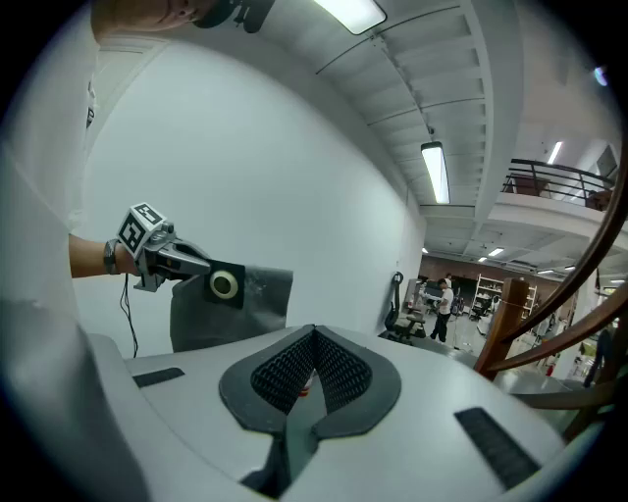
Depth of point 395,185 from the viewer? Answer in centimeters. 168.8 cm, roughly.
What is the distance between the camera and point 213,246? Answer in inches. Estimated at 23.0 in.
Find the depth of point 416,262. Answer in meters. That's 2.878 m.
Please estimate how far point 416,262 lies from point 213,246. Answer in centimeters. Somewhere around 350.4 cm.
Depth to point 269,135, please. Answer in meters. Maybe 0.651 m.
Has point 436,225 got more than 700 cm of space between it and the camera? no
